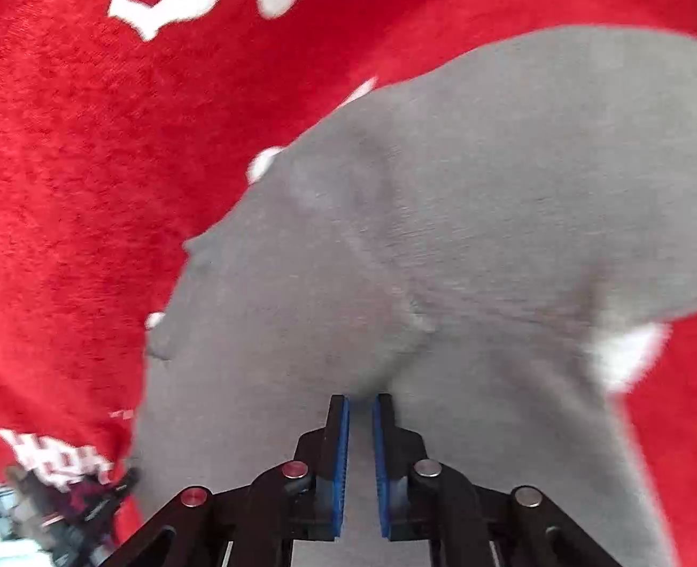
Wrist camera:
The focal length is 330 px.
Prompt: Give the depth of the spot at <490, 526> relative to the camera. No need to be exact.
Response: 55mm

Prompt: What's the depth of the spot at <400, 477> in this frame? No need to be exact.
Response: 71mm

Prompt: Which is further into the scene, the spot at <207, 481> or the spot at <96, 429>?
Response: the spot at <96, 429>

Prompt: Measure the spot at <490, 526> to the spot at <400, 477>, straight line. No need to be exact.
Response: 26mm

Prompt: Where along the depth axis is the spot at <320, 502>, counting from the camera? No need to be exact.
Response: 65mm

Prompt: does the spot at <346, 392> exceed 60mm in distance from the camera
Yes or no?
Response: yes

Prompt: i need the depth for the spot at <449, 155>
No need to be exact.
Response: 124mm

Prompt: What distance separates the spot at <449, 155> from the spot at <96, 429>? No need to be exact.
Response: 666mm

